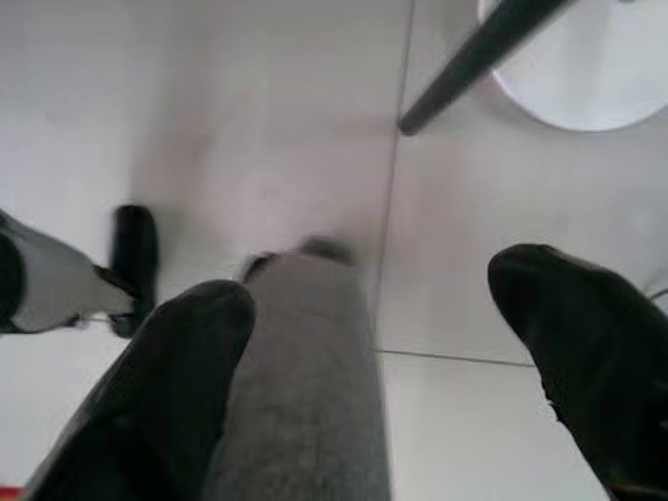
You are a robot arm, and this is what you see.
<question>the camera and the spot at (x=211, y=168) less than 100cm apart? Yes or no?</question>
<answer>Yes.</answer>
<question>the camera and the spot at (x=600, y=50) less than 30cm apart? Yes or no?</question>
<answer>No.</answer>
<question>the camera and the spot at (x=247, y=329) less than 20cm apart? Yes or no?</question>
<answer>Yes.</answer>
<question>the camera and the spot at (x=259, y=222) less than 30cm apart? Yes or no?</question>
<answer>No.</answer>
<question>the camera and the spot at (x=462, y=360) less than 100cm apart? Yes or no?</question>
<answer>Yes.</answer>
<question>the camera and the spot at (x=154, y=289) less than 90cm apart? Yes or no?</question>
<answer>Yes.</answer>
